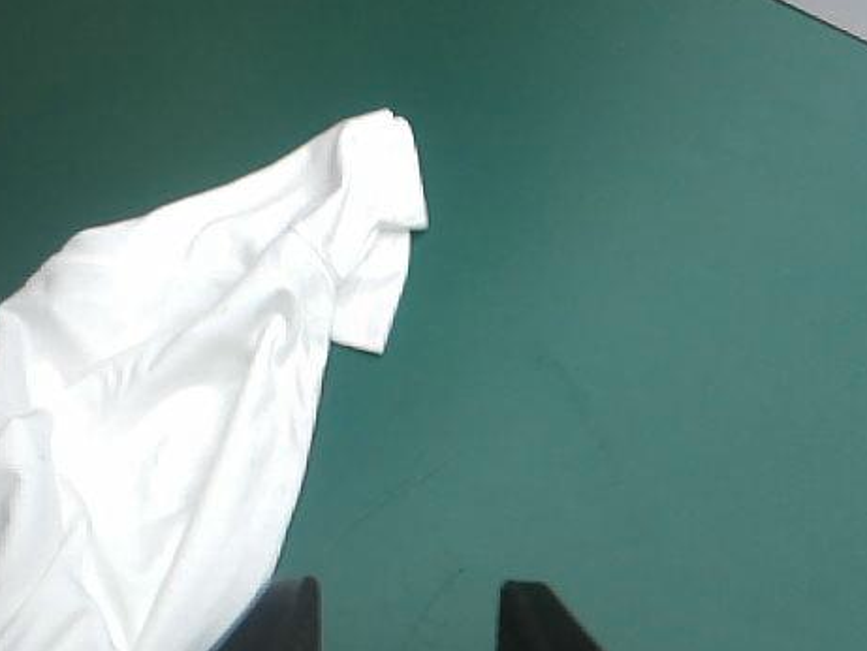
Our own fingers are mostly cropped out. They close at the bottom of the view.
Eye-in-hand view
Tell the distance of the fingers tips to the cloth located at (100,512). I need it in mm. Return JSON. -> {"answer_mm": 287}
